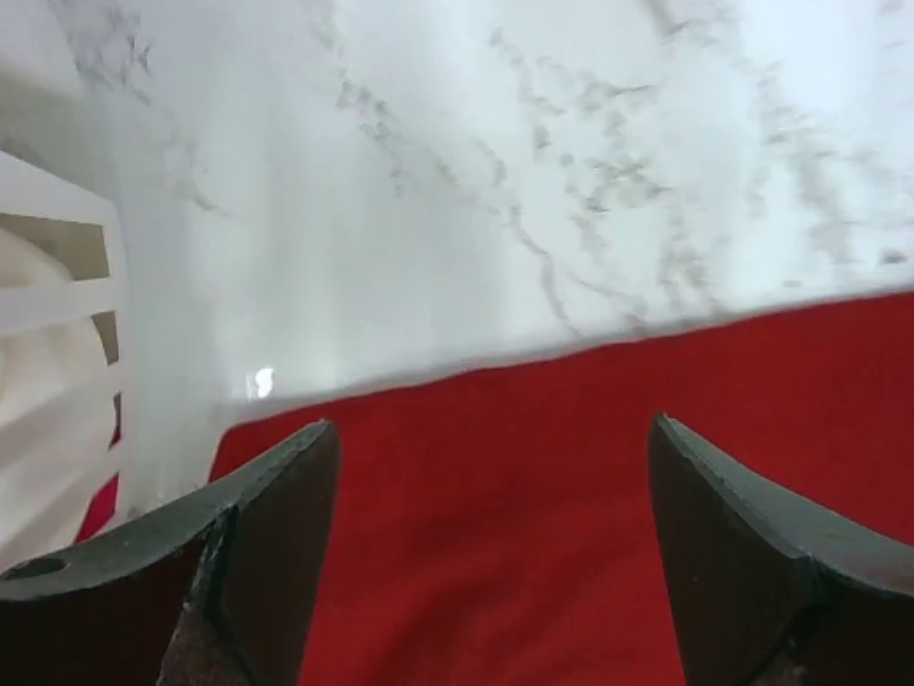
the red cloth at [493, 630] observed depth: 23.8cm
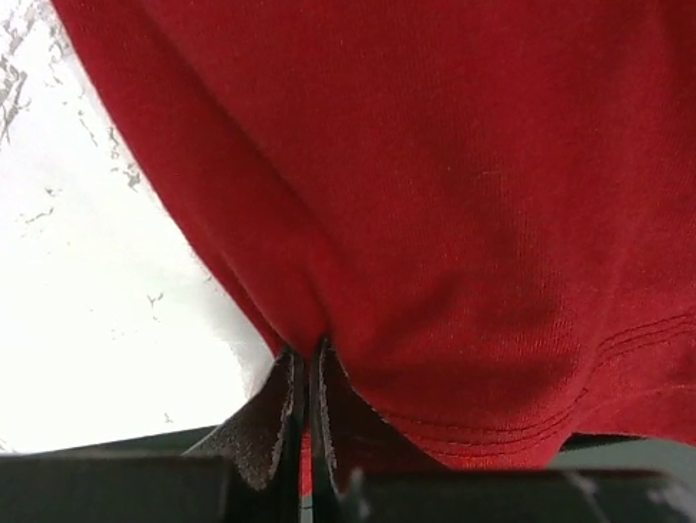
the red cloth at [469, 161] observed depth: 11.7cm
